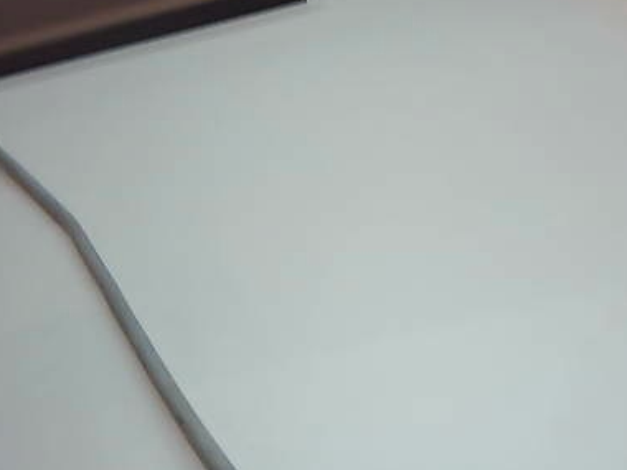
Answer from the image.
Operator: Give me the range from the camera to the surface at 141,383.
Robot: approx. 28.5cm
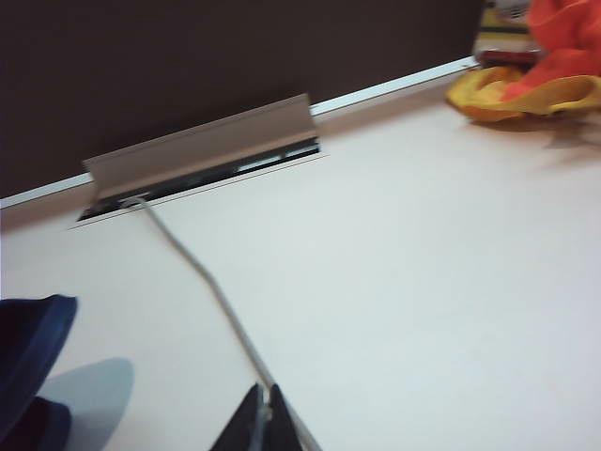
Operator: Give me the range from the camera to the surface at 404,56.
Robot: approx. 63.0cm
